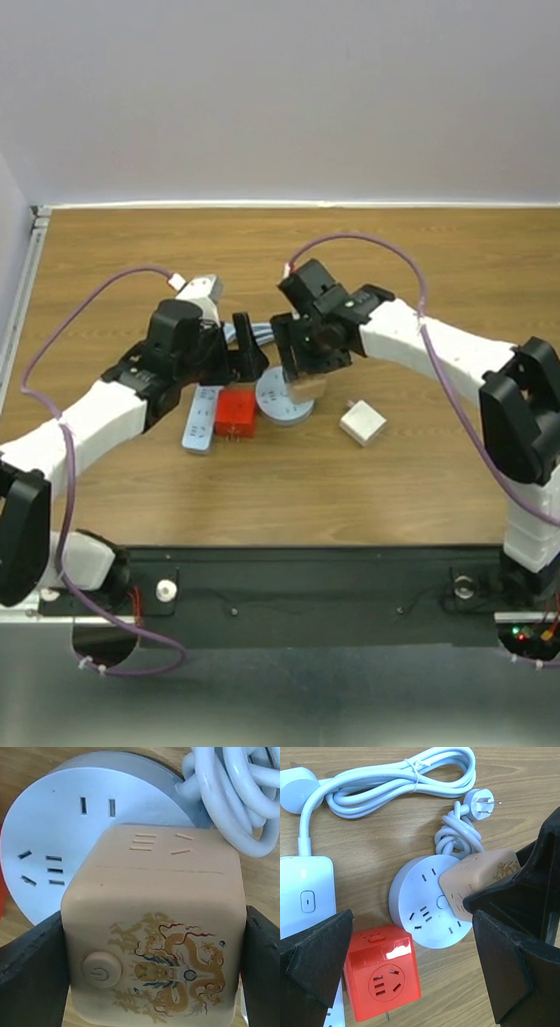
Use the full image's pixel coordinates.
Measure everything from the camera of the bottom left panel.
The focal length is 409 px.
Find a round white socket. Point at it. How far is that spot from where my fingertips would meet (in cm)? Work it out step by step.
Where the fingertips would meet: at (156, 917), depth ≈ 14.9 cm
Round white socket: at (61, 827), depth ≈ 17.9 cm
Forward = object depth - fingertip depth = 17.9 - 14.9 = 3.0 cm
Right of the fingertips ≈ -4.3 cm
Down from the fingertips ≈ -3.6 cm
Distance = √(forward² + right² + down²) = √(3.0² + (-4.3)² + (-3.6)²) = 6.4 cm
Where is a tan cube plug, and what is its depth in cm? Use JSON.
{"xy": [153, 924], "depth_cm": 11.9}
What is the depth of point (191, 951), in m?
0.121
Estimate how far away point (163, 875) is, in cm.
12.8
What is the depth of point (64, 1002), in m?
0.132
